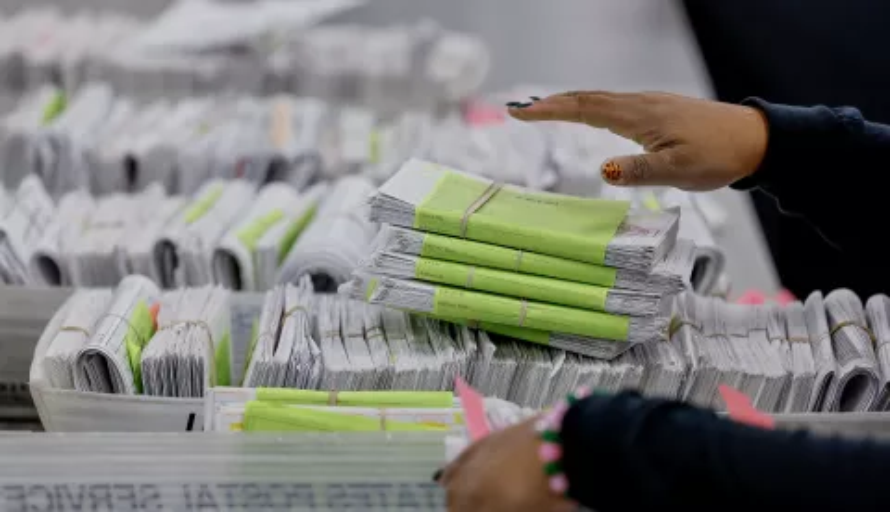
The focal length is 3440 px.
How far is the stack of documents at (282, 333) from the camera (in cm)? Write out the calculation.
Endpoints: (305, 276), (305, 388)
Physical size: about 8.8 cm
Size in the image = 388 - 276 = 112 px
Distance from the camera = focal length * physical size / size in the image = 3440 * 8.8 / 112 = 270.3 cm
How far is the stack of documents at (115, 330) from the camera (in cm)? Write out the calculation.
Endpoints: (130, 275), (106, 392)
Physical size: about 9.4 cm
Size in the image = sqrt((130 - 106)^2 + (392 - 275)^2) = 119 px
Distance from the camera = focal length * physical size / size in the image = 3440 * 9.4 / 119 = 271.7 cm
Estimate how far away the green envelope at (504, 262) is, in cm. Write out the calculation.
Endpoints: (420, 243), (617, 277)
Physical size: about 15.8 cm
Size in the image = sqrt((617 - 420)^2 + (277 - 243)^2) = 200 px
Distance from the camera = focal length * physical size / size in the image = 3440 * 15.8 / 200 = 271.8 cm
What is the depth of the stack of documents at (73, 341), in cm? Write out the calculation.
Endpoints: (94, 288), (53, 387)
Physical size: about 8.5 cm
Size in the image = sqrt((94 - 53)^2 + (387 - 288)^2) = 107 px
Distance from the camera = focal length * physical size / size in the image = 3440 * 8.5 / 107 = 273.3 cm
